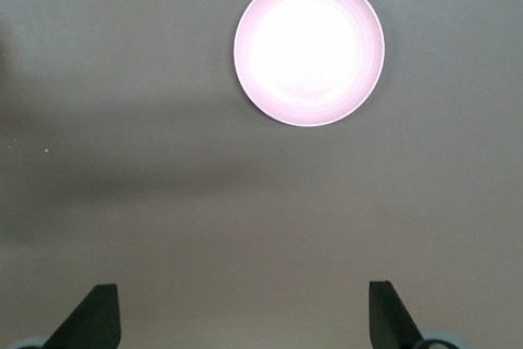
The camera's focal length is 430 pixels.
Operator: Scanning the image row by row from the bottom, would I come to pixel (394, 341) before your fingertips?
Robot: Yep
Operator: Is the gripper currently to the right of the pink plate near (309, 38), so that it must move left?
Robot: Nope
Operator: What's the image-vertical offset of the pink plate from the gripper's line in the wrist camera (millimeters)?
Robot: 139 millimeters up
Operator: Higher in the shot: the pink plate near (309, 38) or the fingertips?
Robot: The pink plate near (309, 38)
